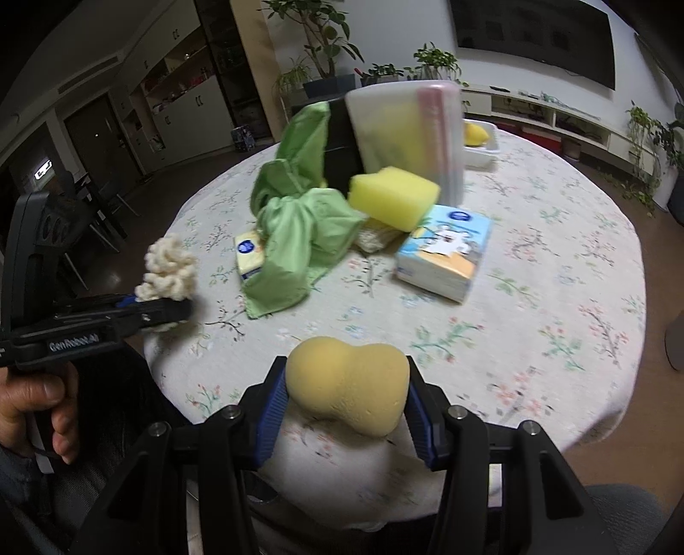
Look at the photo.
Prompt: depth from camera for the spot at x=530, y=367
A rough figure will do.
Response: 13 cm.

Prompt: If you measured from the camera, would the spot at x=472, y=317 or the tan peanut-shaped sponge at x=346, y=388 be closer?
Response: The tan peanut-shaped sponge at x=346, y=388.

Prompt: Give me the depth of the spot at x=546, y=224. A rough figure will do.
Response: 20 cm.

